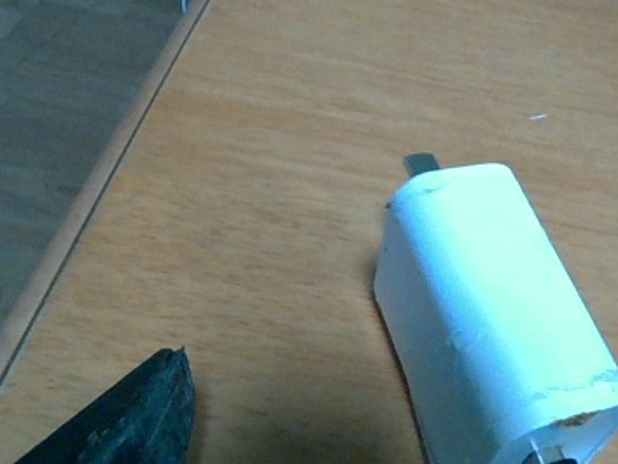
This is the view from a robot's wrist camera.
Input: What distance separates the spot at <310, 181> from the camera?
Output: about 16.9 cm
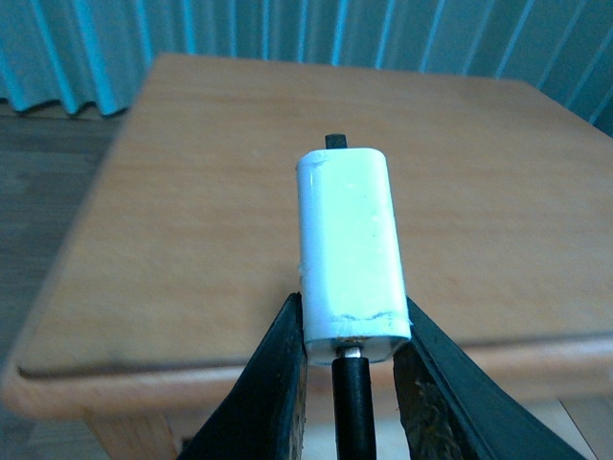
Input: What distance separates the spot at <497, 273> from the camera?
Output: about 22.8 cm
